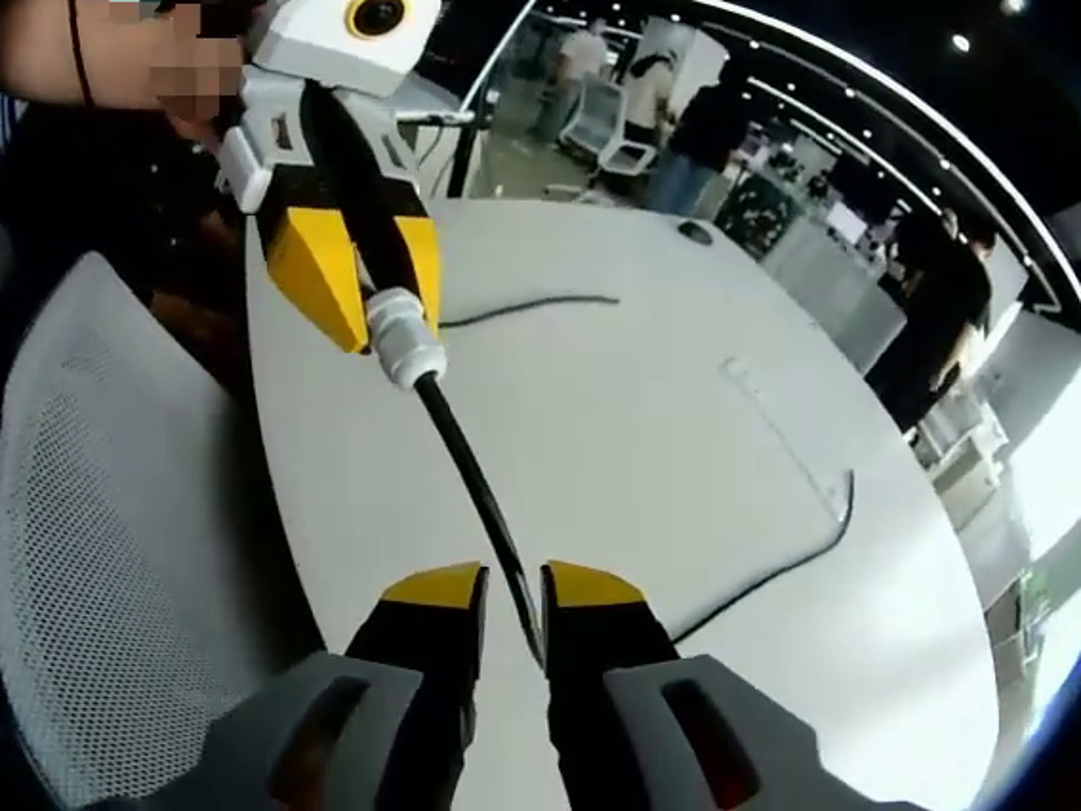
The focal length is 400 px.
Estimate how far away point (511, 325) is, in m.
0.451
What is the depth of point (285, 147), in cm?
11.1
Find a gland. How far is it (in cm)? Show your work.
Position in the image: (408, 346)
Edges: (375, 352), (427, 325)
Size in pixels = √((427 − 375)² + (352 − 325)²) = 59 px
Real size ≈ 1.8 cm
Distance from the camera = focal length × real size / size in pixels = 400 × 1.8 / 59 = 12.2 cm
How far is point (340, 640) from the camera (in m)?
0.199
